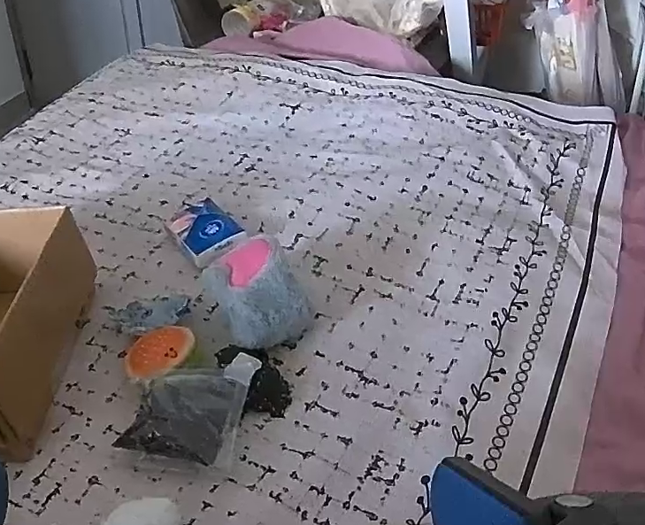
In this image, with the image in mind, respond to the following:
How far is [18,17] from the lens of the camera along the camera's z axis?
1801 millimetres

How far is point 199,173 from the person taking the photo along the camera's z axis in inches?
29.02

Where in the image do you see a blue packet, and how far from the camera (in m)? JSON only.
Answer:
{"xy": [204, 233], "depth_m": 0.590}

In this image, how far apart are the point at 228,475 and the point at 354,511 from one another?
8.7 cm

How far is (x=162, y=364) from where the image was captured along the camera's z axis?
0.462 metres

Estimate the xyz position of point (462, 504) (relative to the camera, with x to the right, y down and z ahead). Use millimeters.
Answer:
(27, 44, 115)

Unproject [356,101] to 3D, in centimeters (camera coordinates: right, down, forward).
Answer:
(4.8, -21.3, 85.9)

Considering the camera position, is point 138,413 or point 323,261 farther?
point 323,261

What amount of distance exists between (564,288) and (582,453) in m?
0.179

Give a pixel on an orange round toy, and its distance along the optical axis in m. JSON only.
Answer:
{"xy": [160, 351], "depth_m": 0.470}

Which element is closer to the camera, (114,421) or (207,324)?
(114,421)

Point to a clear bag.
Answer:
(185, 419)

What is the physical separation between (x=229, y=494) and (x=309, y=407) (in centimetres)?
9.4

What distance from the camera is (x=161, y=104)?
0.872 metres

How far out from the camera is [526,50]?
1.234 m

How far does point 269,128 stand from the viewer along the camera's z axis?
81.2 centimetres

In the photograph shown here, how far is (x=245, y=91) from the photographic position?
89.0cm

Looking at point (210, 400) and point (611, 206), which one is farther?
point (611, 206)

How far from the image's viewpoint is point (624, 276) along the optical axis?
22.91 inches

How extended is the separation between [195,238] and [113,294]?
0.090 metres

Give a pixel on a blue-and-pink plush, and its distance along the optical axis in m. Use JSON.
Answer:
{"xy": [257, 293], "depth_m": 0.469}
